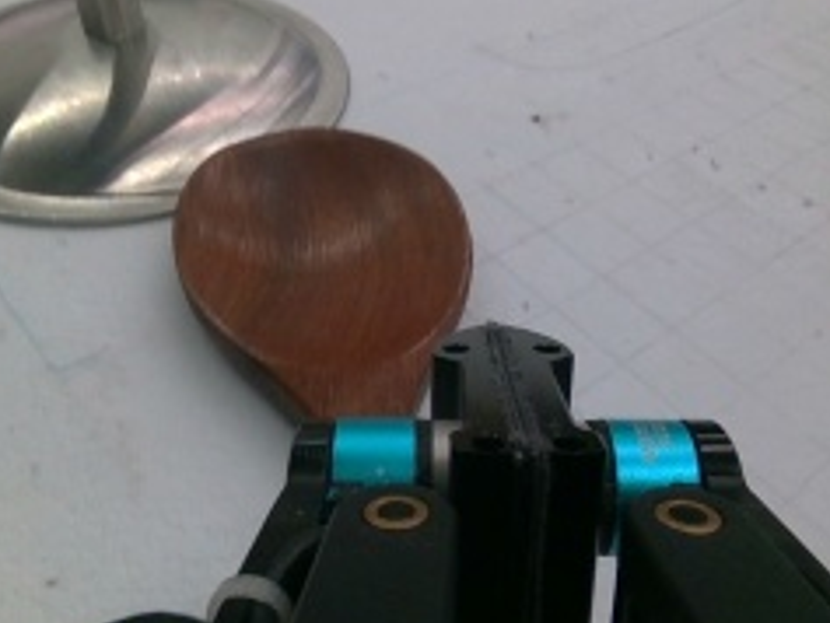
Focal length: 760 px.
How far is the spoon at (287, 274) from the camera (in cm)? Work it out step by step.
Real span ≈ 7.0 cm
Endpoints: (180, 274), (467, 274)
Span in the image = 467 − 180 = 287 px
Depth = focal length × real span / span in the image = 760 × 7.0 / 287 = 18.5 cm
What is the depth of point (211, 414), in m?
0.170
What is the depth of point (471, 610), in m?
0.075
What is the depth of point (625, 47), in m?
0.292
